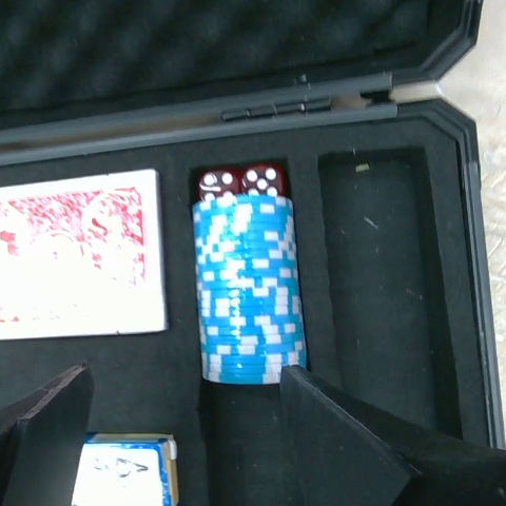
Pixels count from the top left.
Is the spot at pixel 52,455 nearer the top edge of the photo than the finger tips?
No.
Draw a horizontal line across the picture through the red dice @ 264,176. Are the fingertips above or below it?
Below.
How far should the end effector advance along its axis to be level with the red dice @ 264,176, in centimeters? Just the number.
7
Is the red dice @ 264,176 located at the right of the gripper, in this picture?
Yes.
